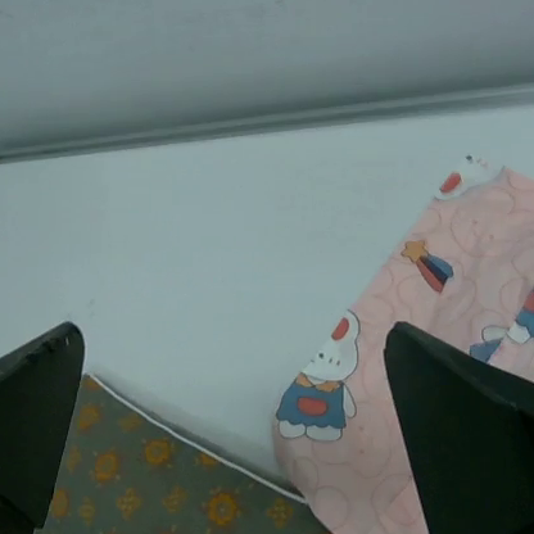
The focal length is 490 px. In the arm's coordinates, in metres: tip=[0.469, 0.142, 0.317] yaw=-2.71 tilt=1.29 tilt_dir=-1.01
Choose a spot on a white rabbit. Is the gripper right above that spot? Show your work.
White rabbit: at (317, 406)
Where the gripper would land: (400, 424)
Error right in the image ≈ -0.067 m
Error up in the image ≈ 0.019 m
Image right, in the arm's axes = (cos(yaw), sin(yaw)) = (cos(-2.71), sin(-2.71)) = (-0.908, -0.418)
Image up, in the arm's axes = (-sin(yaw), cos(yaw)) = (0.418, -0.908)
Move = error right × image right + error up × image up = -0.067 × (-0.908, -0.418) + 0.019 × (0.418, -0.908) = (0.069, 0.011) m
Goal = tip + move = (0.469, 0.142) + (0.069, 0.011) = (0.538, 0.153) m
Distance to move = √(0.069² + 0.011²) = 0.070 m
Lined up (within 0.02 m)? 0.070 ≥ 0.02, so no
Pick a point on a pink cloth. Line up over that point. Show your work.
Pink cloth: at (503, 257)
Where the gripper would land: (400, 424)
Error right in the image ≈ 0.106 m
Error up in the image ≈ 0.132 m
Image right, in the arm's axes = (cos(yaw), sin(yaw)) = (cos(-2.71), sin(-2.71)) = (-0.908, -0.418)
Image up, in the arm's axes = (-sin(yaw), cos(yaw)) = (0.418, -0.908)
Move = error right × image right + error up × image up = 0.106 × (-0.908, -0.418) + 0.132 × (0.418, -0.908) = (-0.041, -0.164) m
Goal = tip + move = (0.469, 0.142) + (-0.041, -0.164) = (0.428, -0.022) m
Distance to move = √((-0.041)² + (-0.164)²) = 0.169 m
Lined up before moving (within 0.02 m)? 0.169 ≥ 0.02, so no
